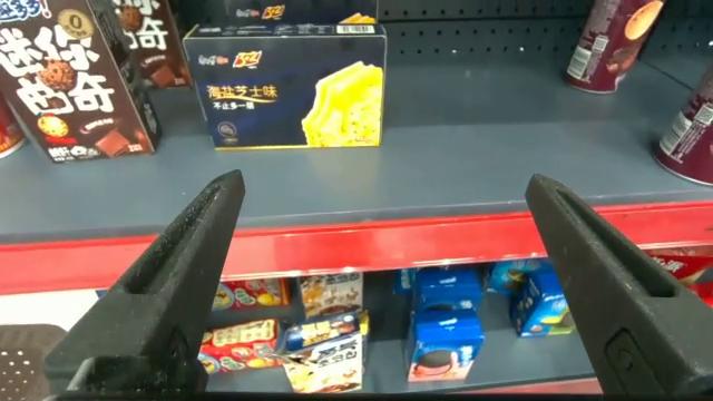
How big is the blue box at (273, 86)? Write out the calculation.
Actual size ≈ 15.4 cm
Opposite edges: (196, 88), (384, 84)
Size in the image = √((384 − 196)² + (88 − 84)²) = 188 px
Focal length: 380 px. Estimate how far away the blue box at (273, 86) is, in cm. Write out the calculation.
Distance from the camera = focal length × actual size / size in the image = 380 × 15.4 / 188 = 31.1 cm
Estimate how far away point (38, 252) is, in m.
0.269
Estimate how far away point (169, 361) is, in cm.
7.6
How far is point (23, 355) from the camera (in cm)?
26.7
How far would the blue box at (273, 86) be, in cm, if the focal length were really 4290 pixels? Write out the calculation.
Distance from the camera = focal length × actual size / size in the image = 4290 × 15.4 / 188 = 351.4 cm
